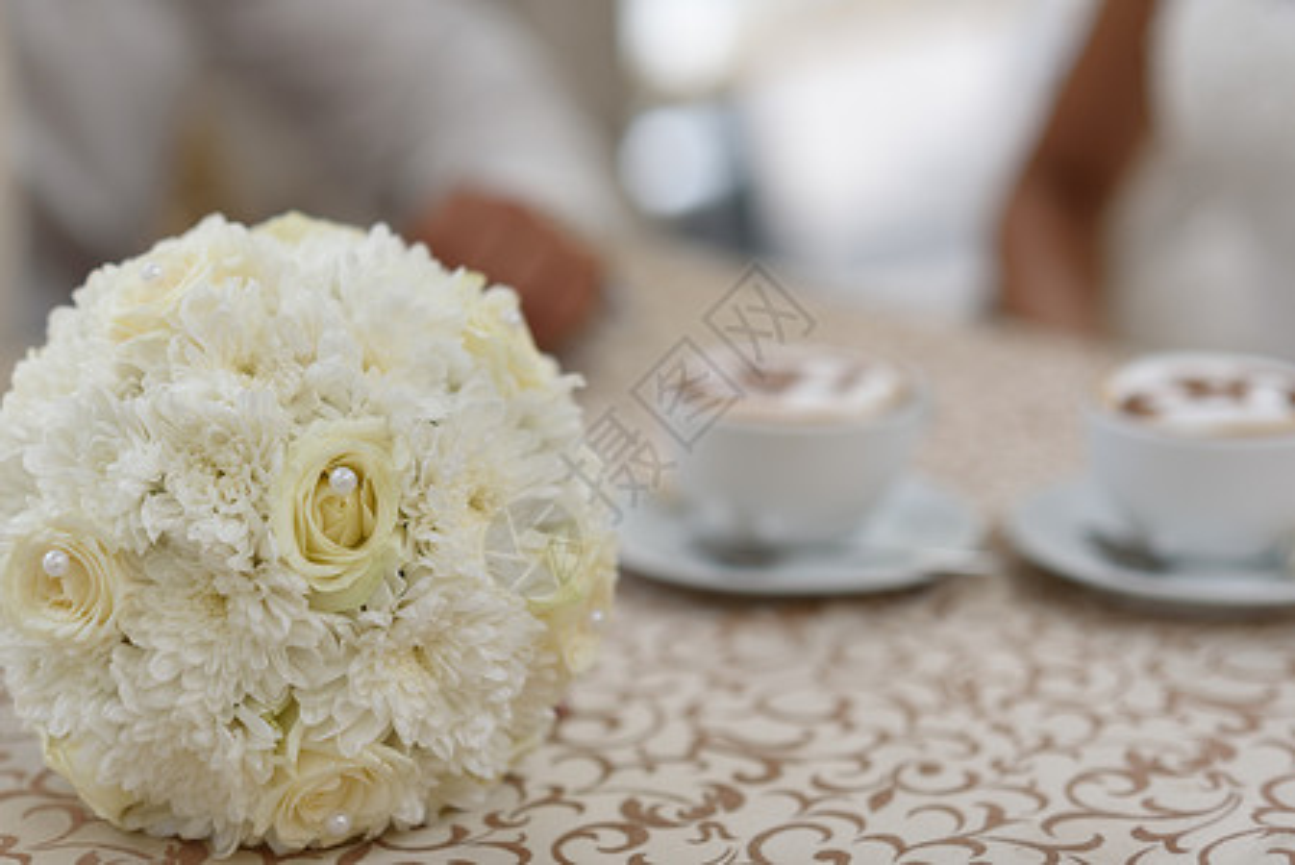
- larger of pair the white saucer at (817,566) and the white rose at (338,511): white saucer
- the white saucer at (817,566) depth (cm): 88.6
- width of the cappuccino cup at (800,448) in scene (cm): 10.4
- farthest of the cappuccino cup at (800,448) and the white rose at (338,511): cappuccino cup
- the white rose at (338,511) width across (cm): 3.7
